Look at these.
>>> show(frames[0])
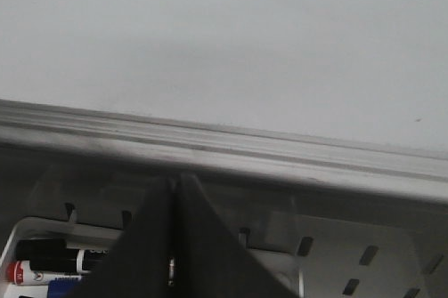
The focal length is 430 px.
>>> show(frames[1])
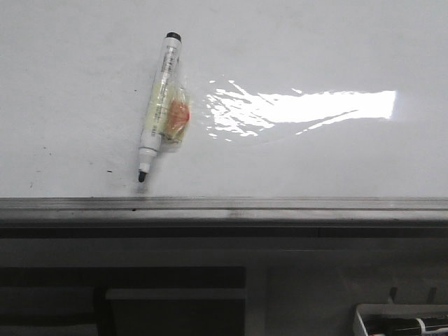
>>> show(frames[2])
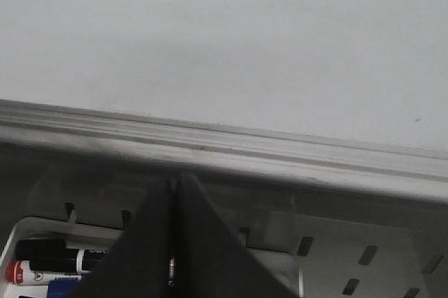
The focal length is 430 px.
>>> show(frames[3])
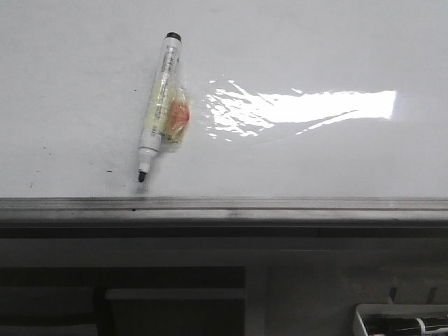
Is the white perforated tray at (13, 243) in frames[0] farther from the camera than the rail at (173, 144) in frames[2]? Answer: Yes.
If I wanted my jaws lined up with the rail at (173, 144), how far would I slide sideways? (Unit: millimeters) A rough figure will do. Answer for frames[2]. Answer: 1mm to the left.
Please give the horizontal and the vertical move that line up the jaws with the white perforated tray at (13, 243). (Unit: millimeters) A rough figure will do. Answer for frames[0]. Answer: 116mm to the left, then 142mm down.
